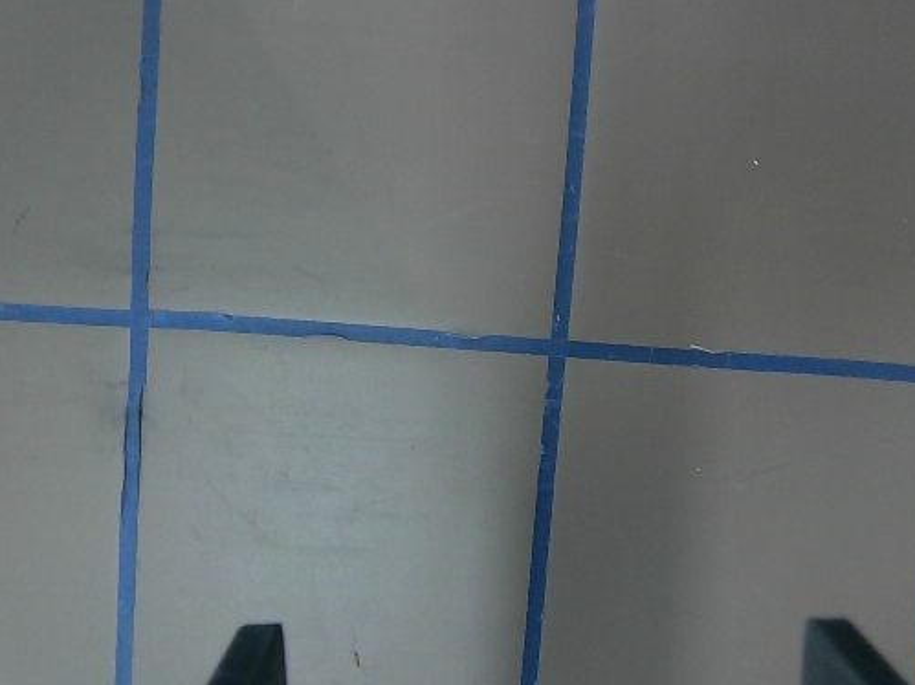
| shift to point the jaws at the blue tape grid at [140, 319] | Left 20.3 centimeters / up 3.2 centimeters |
| the blue tape grid at [140, 319] offset from the jaw tips along pointing direction | 33.1 centimeters |
